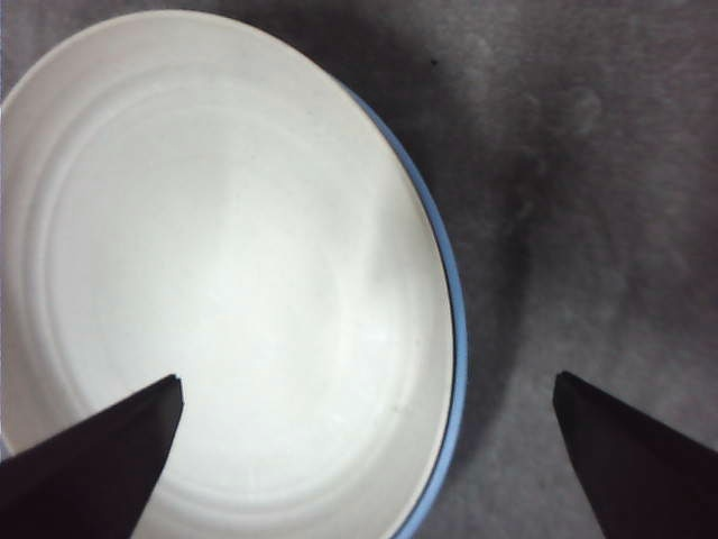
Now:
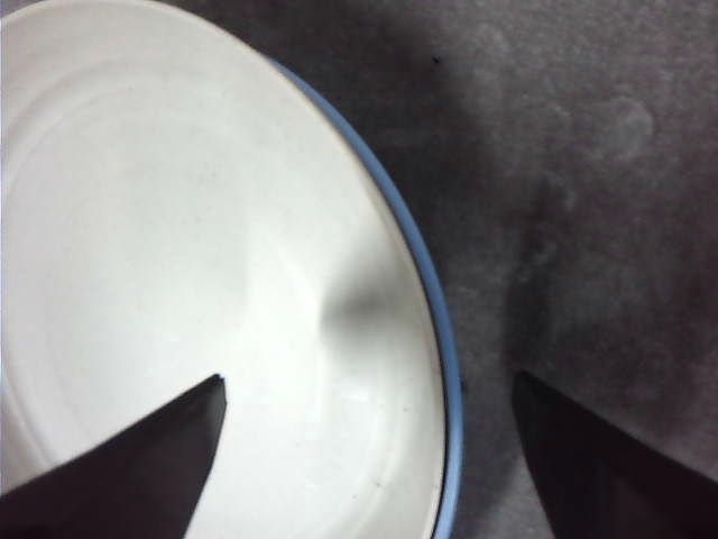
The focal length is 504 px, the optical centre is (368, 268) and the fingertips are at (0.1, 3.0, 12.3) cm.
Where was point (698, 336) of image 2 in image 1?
[644, 266]
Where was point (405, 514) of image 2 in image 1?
[419, 431]
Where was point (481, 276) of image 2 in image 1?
[475, 232]
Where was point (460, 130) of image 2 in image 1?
[454, 116]
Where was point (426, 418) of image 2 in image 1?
[437, 347]
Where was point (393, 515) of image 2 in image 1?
[409, 433]
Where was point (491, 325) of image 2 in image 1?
[484, 271]
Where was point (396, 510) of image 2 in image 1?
[412, 428]
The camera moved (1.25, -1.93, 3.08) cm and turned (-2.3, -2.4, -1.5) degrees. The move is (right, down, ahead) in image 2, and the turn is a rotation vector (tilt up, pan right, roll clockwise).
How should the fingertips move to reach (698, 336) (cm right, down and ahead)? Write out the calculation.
Match in image 1: (644, 266)
Lens distortion: small
Corrected for the turn = (644, 266) rotated by (2.3, 2.4, 1.5) degrees = (673, 253)
Parallax in y = 253 - 336 = -83 px
Pixels from centre = 253 - 268 = -15 px
Depth = (focal length · move down - pixels from centre · move ahead) / parallax = (504 · (-1.93) - (-15) · 3.08) / (-83) = (-972.72 - (-46.2)) / (-83) = -926.52 / (-83) = 11.2 cm
Right of the camera = (x - centre x) · depth / focal length = (698 - 368) · 11.2 / 504 = 7.3 cm
Down from the camera = (y - centre y) · depth / focal length = (336 - 268) · 11.2 / 504 = 1.5 cm
From the fingertips = (right, down, depth) - fingertips = (7.3, 1.5, 11.2) - (0.1, 3.0, 12.3) = (7.2, -1.5, -1.1) cm
If I closed now, would that point be between the fingertips? no
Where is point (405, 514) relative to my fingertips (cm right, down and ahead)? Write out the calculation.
Match in image 1: (419, 431)
Lens distortion: small
Corrected for the turn = (419, 431) rotated by (2.3, 2.4, 1.5) degrees = (436, 411)
Parallax in y = 411 - 514 = -103 px
Pixels from centre = 411 - 268 = 143 px
Depth = (focal length · move down - pixels from centre · move ahead) / parallax = (504 · (-1.93) - 143 · 3.08) / (-103) = (-972.72 - 440.44) / (-103) = -1413.16 / (-103) = 13.7 cm
Right of the camera = (x - centre x) · depth / focal length = (405 - 368) · 13.7 / 504 = 1.0 cm
Down from the camera = (y - centre y) · depth / focal length = (514 - 268) · 13.7 / 504 = 6.7 cm
From the fingertips = (right, down, depth) - fingertips = (1.0, 6.7, 13.7) - (0.1, 3.0, 12.3) = (0.9, 3.7, 1.4) cm
If I closed now, would that point be between the fingertips? no
